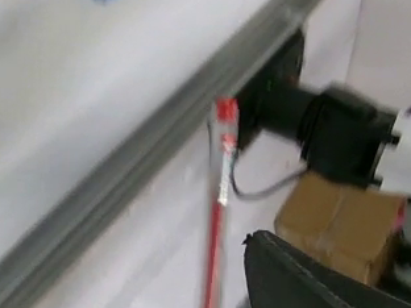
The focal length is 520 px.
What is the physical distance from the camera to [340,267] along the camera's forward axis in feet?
2.779

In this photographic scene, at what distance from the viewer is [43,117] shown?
321 millimetres

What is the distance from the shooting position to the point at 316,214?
2.865 feet

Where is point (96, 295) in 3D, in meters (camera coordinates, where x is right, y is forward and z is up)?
(-0.099, 0.461, -0.130)

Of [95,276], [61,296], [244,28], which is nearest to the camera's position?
[61,296]

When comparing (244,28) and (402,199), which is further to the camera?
(402,199)

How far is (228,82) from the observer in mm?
539

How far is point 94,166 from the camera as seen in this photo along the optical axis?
1.282 ft

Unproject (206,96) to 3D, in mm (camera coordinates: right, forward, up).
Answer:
(-1, 510, 55)

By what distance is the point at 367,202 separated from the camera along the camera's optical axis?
867 mm

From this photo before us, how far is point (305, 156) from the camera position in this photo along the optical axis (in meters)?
0.562

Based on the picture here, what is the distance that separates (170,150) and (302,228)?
0.438 m

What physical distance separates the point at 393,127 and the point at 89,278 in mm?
311

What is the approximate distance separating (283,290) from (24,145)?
0.242 meters

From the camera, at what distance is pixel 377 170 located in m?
0.520

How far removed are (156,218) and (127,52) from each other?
189 mm

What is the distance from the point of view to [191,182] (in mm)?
546

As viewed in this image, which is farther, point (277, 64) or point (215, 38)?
point (277, 64)

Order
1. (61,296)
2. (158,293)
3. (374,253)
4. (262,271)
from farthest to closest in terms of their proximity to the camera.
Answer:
(374,253), (158,293), (61,296), (262,271)

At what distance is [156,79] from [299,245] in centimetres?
54.6

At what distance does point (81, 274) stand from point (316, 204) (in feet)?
1.792

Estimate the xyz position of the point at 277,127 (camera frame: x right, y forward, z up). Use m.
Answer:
(0.075, 0.580, 0.029)

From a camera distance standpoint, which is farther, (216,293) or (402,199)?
(402,199)
